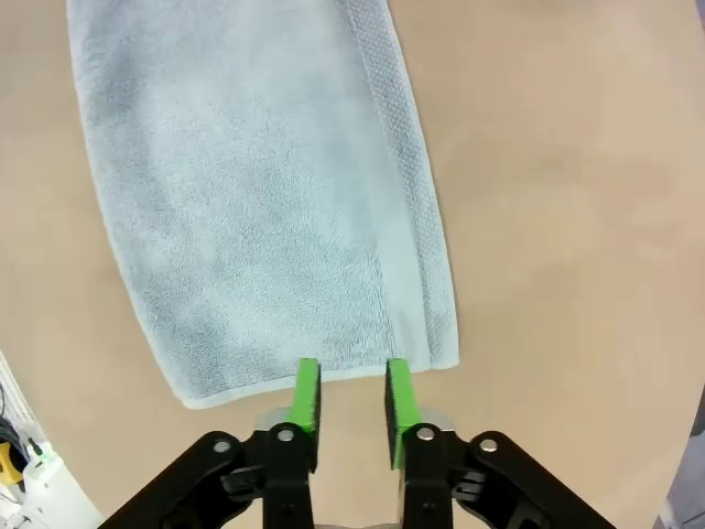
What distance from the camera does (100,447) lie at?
28.2cm

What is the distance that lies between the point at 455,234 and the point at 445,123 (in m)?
0.054

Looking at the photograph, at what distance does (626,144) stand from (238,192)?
204 millimetres

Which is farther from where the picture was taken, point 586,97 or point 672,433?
point 672,433

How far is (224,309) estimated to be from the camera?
21.8 centimetres

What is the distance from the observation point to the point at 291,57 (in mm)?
172

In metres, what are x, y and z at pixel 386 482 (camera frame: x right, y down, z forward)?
(0.022, 0.145, 0.250)

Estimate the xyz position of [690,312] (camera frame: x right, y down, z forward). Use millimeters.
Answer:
(214, 25, 189)

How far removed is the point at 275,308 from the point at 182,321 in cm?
6.3

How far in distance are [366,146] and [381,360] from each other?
11.5cm

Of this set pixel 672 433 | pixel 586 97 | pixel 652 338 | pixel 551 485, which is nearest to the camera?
pixel 551 485

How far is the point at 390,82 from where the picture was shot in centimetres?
17.2

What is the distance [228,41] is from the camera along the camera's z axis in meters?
0.171

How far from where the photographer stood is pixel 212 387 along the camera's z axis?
0.238m

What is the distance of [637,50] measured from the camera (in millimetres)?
148

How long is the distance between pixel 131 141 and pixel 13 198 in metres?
0.130

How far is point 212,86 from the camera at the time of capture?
0.179 metres

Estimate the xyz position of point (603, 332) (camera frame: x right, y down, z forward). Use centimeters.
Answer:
(14.4, 3.5, 20.0)

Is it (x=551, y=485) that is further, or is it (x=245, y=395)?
(x=245, y=395)

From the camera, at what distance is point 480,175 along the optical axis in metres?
0.182

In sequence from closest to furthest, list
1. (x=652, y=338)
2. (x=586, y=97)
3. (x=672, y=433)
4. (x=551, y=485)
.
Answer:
(x=551, y=485)
(x=586, y=97)
(x=652, y=338)
(x=672, y=433)

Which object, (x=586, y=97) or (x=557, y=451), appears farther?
(x=557, y=451)

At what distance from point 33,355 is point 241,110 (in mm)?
278
